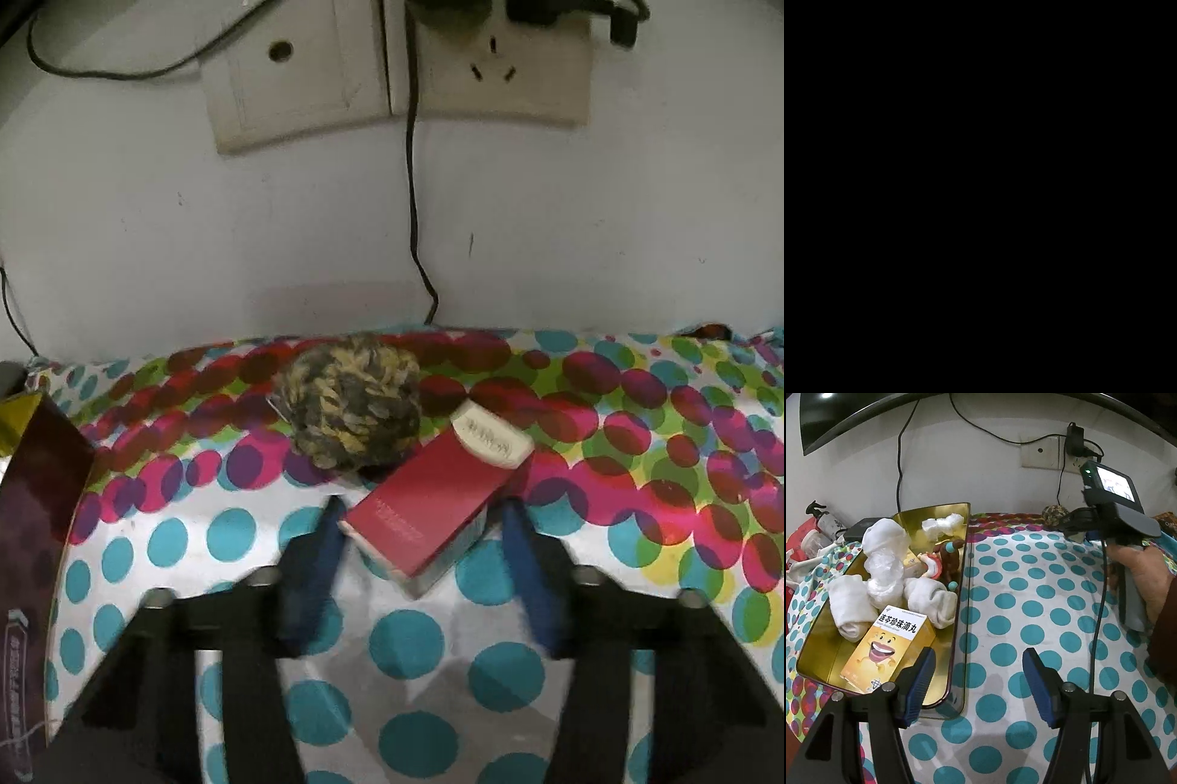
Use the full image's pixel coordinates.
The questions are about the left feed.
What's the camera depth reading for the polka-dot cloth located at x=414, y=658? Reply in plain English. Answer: The camera is 3.8 inches from the polka-dot cloth located at x=414, y=658.
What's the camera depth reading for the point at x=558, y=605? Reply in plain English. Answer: The camera is 2.5 inches from the point at x=558, y=605.
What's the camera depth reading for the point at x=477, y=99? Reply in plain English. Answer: The camera is 4.6 inches from the point at x=477, y=99.
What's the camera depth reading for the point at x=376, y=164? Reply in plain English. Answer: The camera is 5.9 inches from the point at x=376, y=164.
